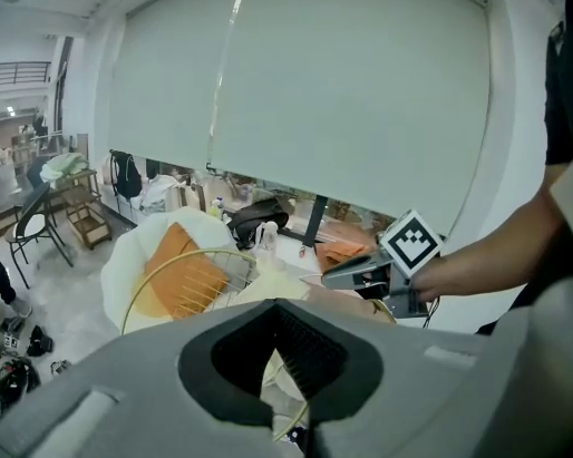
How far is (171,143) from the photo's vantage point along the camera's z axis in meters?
1.096

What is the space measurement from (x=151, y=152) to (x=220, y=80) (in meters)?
0.924

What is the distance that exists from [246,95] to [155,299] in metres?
1.332

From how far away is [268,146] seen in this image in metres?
0.958

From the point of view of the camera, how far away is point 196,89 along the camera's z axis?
34.55 inches

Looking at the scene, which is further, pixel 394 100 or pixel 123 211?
pixel 123 211

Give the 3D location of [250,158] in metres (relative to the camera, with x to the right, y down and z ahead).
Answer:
(-0.233, -0.456, 1.016)

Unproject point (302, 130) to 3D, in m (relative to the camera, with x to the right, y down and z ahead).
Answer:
(0.099, -0.565, 0.877)

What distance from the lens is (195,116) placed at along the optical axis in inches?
37.98

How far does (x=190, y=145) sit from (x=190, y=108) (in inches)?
11.08

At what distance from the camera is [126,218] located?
136.1cm

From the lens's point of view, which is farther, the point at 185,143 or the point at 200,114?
the point at 185,143

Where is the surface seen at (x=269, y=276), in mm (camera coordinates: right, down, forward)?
(-42, 120, 412)

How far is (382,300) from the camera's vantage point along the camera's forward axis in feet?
0.817

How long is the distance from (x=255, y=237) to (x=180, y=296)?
0.549 m

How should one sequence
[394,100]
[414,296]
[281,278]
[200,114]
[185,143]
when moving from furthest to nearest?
1. [185,143]
2. [200,114]
3. [394,100]
4. [281,278]
5. [414,296]

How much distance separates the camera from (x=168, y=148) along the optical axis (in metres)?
1.120

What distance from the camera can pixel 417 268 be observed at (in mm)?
196

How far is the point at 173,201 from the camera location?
3.396ft

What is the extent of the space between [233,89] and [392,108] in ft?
3.174

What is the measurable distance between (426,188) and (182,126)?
172.9 centimetres

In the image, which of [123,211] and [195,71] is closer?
[195,71]

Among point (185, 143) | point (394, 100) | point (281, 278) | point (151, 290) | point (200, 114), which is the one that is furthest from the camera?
point (185, 143)
